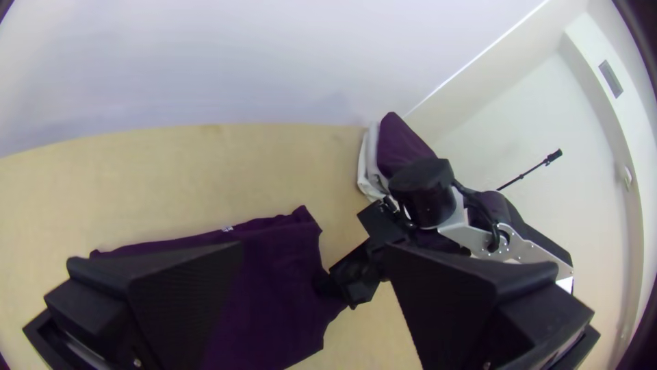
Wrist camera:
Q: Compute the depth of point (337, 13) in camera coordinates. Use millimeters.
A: 392
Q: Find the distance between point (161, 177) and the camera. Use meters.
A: 0.300
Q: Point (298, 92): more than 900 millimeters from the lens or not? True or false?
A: false
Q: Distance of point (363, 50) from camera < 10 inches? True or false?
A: false
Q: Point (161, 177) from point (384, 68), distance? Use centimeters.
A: 66.1
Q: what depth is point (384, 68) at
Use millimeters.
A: 636
